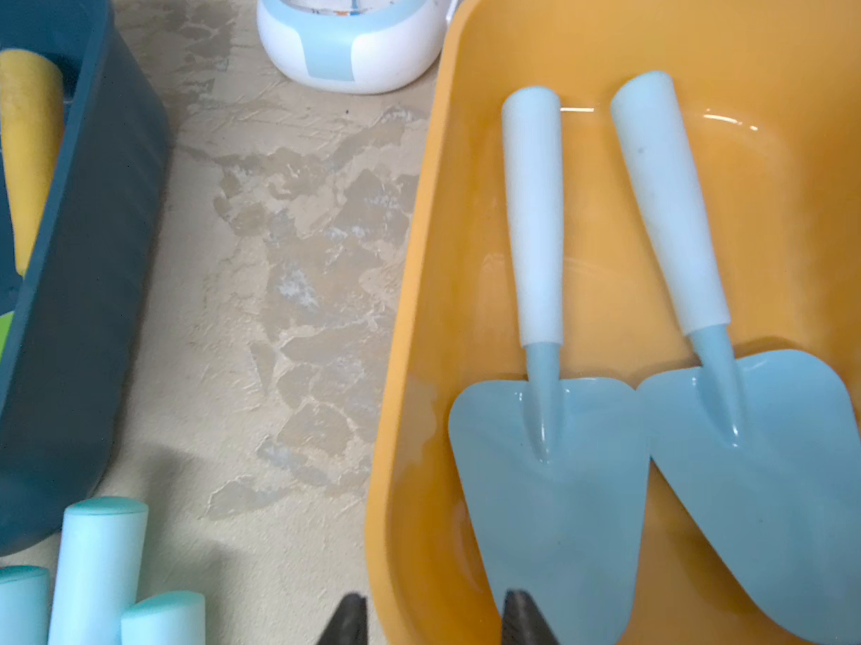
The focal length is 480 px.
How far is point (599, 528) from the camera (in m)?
0.169
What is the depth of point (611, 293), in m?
0.204
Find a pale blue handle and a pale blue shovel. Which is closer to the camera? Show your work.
Pale blue handle: pixel (645, 108), depth ≈ 19.7 cm
Pale blue shovel: pixel (757, 445), depth ≈ 16.6 cm
Depths: 16.6 < 19.7
Answer: pale blue shovel
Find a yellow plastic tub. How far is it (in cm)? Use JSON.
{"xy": [814, 60], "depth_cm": 18.9}
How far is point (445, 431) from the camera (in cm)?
18.3
